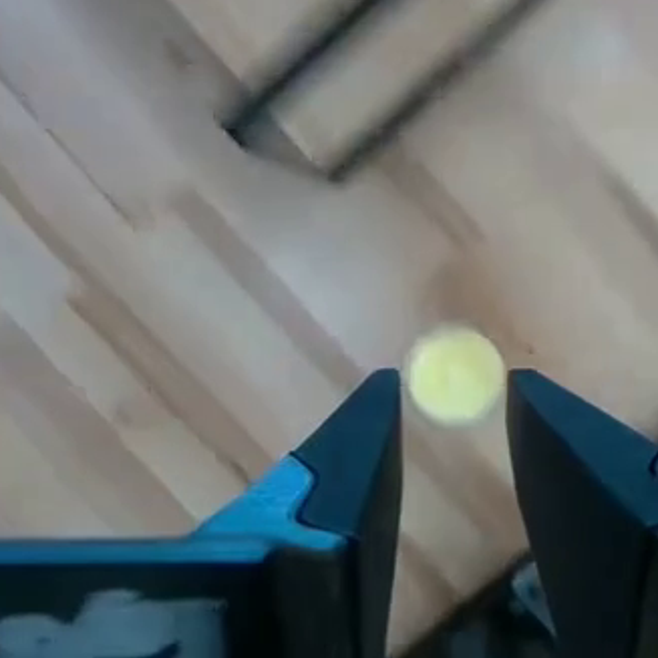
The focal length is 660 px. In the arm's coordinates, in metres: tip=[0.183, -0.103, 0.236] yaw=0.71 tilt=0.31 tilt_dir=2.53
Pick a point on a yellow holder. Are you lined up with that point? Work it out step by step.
Yellow holder: at (455, 373)
Spot straight below the gripper: (462, 301)
Gap right in the picture: about -0.004 m
Gap up in the picture: about -0.034 m
Picture right, in the arm's axes = (cos(yaw), sin(yaw)) = (cos(0.71), sin(0.71)) = (0.758, 0.652)
Picture up, in the arm's axes = (-sin(yaw), cos(yaw)) = (-0.652, 0.758)
Move = gap right * picture right + gap up * picture up = -0.004 * (0.758, 0.652) + (-0.034) * (-0.652, 0.758) = (0.019, -0.028) m
Goal = tip + move = (0.183, -0.103) + (0.019, -0.028) = (0.202, -0.131) m
Length of the move = sqrt(0.019^2 + (-0.028)^2) = 0.034 m
Lined up (within 0.02 m)? 0.034 >= 0.02, so no
